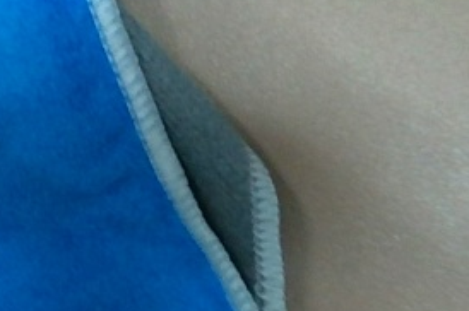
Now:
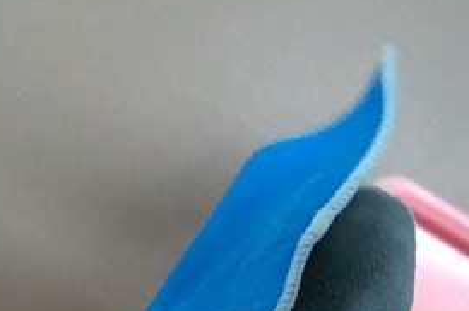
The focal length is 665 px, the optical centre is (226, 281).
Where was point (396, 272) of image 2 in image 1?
moved
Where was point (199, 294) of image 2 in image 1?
moved
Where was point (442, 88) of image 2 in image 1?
out of view
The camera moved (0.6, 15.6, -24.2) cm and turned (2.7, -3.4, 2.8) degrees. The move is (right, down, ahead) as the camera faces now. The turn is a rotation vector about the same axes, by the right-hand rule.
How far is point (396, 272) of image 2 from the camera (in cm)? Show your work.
Match in image 1: it moved, so can't triangulate
Estimated depth ≈ 17.8 cm
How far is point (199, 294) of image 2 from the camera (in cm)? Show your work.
Match in image 1: it moved, so can't triangulate
Estimated depth ≈ 17.7 cm
